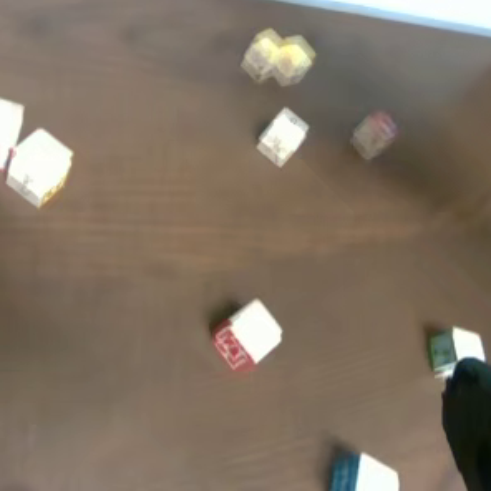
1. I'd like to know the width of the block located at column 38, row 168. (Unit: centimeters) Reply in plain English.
The width of the block located at column 38, row 168 is 4.0 centimeters.
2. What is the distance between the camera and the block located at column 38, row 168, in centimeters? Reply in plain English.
The camera is separated from the block located at column 38, row 168 by 36.6 centimeters.
